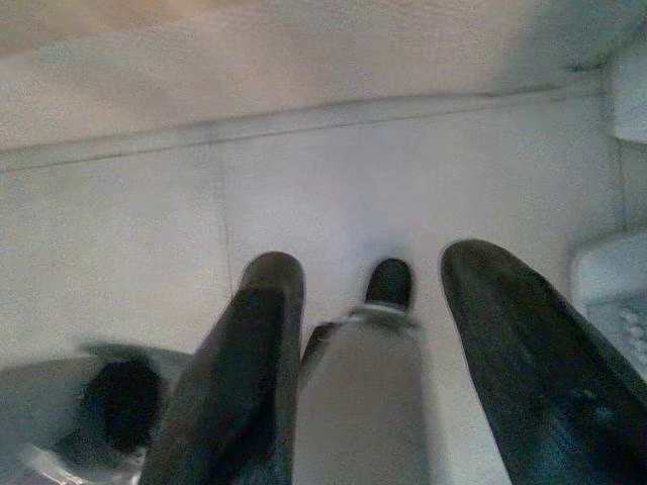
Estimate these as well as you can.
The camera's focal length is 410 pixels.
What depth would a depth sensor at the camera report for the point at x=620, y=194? 0.569 m.
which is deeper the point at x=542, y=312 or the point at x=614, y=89 The point at x=614, y=89.
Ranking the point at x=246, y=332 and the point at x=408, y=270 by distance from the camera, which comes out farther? The point at x=408, y=270.
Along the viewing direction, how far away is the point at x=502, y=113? 0.586 m.
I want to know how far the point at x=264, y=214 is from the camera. 0.658 m.
